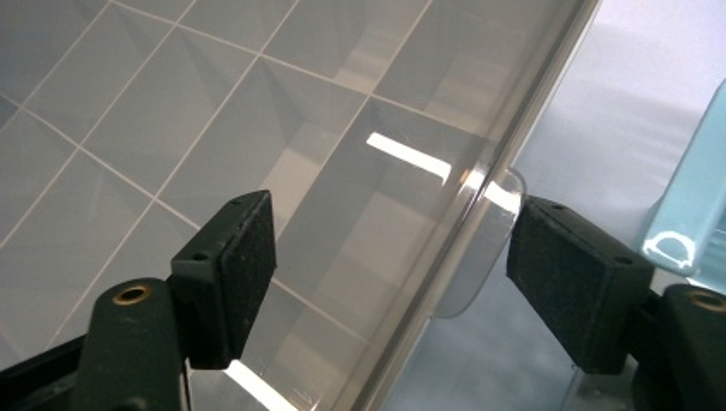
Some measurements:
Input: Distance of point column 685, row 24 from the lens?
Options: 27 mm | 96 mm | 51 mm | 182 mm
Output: 182 mm
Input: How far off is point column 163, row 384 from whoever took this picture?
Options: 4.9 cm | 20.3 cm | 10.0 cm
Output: 4.9 cm
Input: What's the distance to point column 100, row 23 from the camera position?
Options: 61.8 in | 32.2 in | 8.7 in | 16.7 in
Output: 8.7 in
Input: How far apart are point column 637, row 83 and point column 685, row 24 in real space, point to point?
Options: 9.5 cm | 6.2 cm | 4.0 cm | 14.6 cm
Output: 4.0 cm
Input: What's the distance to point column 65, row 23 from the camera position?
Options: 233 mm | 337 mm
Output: 233 mm
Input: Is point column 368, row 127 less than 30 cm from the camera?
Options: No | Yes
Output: Yes
